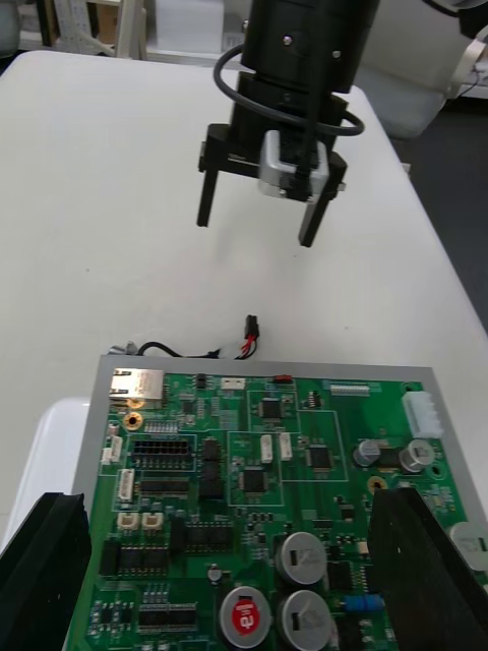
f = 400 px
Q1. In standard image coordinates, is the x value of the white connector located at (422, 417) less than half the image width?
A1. no

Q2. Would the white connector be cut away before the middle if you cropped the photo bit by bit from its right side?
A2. yes

